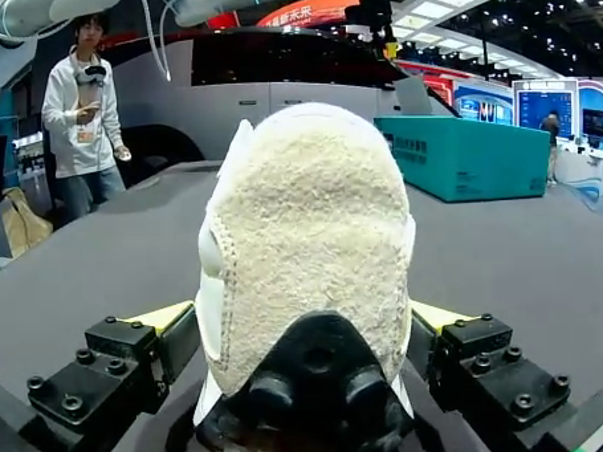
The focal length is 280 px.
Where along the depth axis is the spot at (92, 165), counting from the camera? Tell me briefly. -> Its depth is about 1.26 m.
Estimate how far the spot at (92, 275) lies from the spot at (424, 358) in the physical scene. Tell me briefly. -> They're about 0.27 m apart.
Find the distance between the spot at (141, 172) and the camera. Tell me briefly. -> Estimated at 2.42 m.
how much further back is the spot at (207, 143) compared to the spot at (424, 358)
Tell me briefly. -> Around 2.34 m deeper.
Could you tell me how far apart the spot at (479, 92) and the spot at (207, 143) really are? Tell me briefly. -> My estimate is 5.98 m.
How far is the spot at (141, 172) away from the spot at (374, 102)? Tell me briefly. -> Around 2.42 m.
